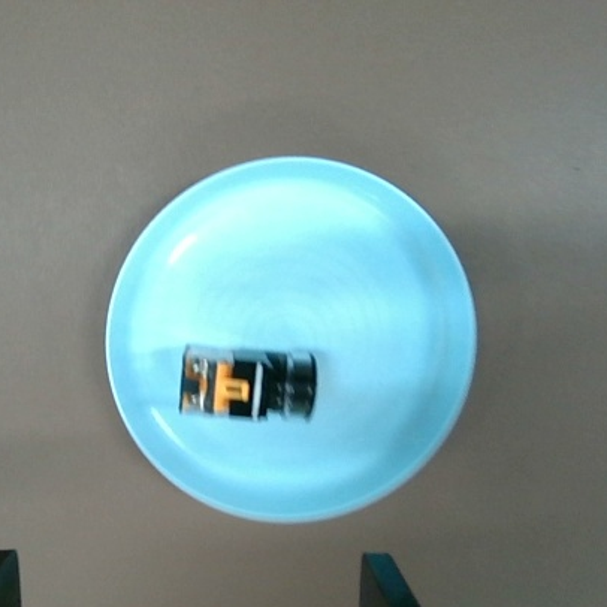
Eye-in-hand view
Determine whether the plate is narrower than 100 millimeters. Return a boolean.

False

Estimate the distance that separates the switch at pixel (247, 384) and the plate at pixel (341, 254). (Unit: millimeters) Tell me briefly.

Just about 84 millimeters.

